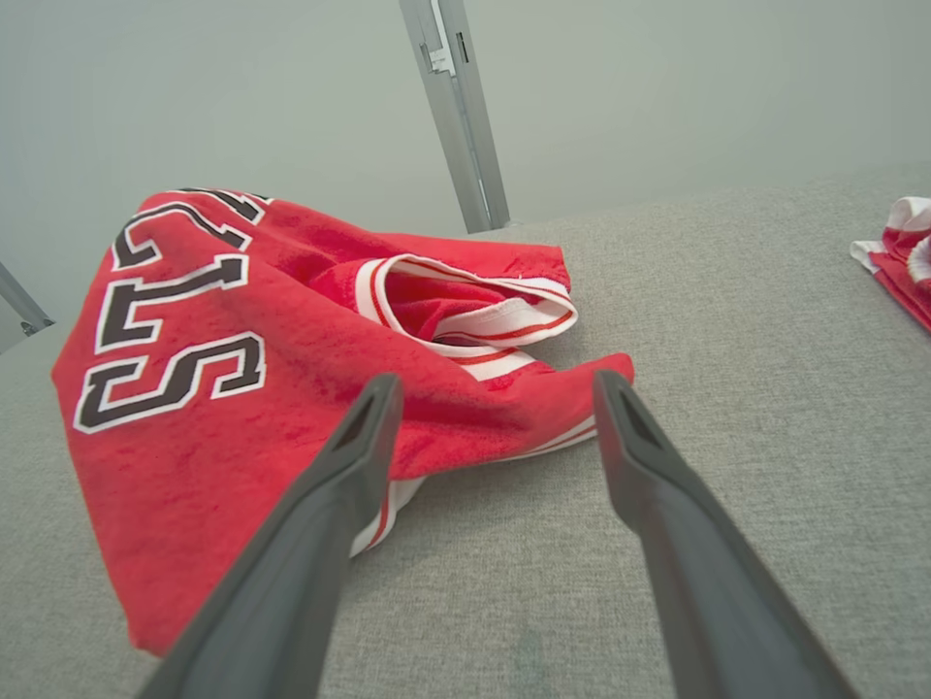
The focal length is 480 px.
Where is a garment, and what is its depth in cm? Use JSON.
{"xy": [257, 304], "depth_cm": 16.9}
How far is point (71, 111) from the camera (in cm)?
71.5
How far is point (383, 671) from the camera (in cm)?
15.9
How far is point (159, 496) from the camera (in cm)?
16.2
